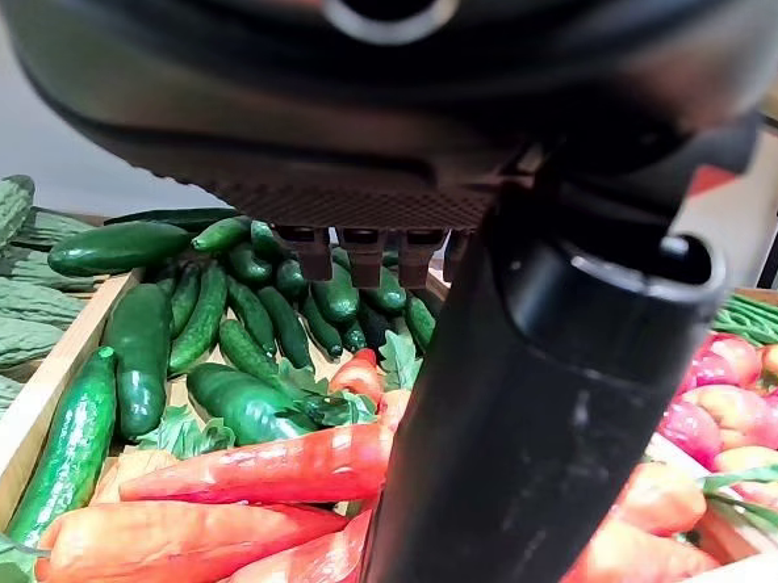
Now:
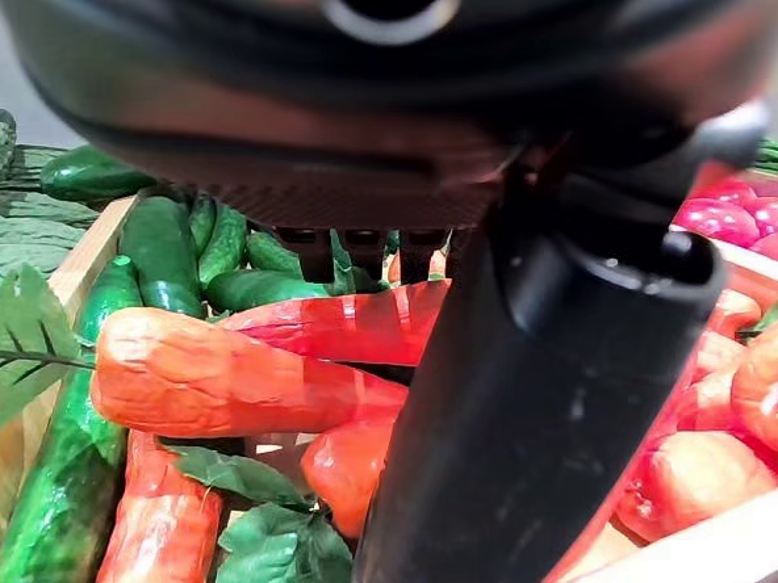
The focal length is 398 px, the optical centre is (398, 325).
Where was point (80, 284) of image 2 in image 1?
[66, 373]
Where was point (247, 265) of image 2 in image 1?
[216, 348]
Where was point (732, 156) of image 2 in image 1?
on the gripper
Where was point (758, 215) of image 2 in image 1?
hidden
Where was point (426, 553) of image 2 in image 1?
on the gripper
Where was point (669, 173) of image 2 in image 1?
on the gripper
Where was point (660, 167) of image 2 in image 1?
on the gripper
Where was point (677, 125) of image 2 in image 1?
on the gripper
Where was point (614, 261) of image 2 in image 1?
on the gripper
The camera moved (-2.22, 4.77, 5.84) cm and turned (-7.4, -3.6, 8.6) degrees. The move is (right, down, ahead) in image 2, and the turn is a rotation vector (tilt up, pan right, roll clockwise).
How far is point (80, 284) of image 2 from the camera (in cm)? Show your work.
Same point in image 1: (66, 373)
Lens distortion: small
Without the rotation = (66, 373) rotated by (7.4, 3.6, -8.6) degrees = (117, 365)
Parallax in y = 365 - 284 = 81 px
Pixels from centre = 365 - 325 = 40 px
Depth = (focal length · move down - pixels from centre · move ahead) / parallax = (398 · 4.77 - 40 · 5.84) / 81 = (1898.46 - 233.6) / 81 = 1664.86 / 81 = 20.6 cm
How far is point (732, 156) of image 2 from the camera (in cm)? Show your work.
Same point in image 1: it moves with the camera, so can't triangulate
Depth by eye ≈ 4.8 cm
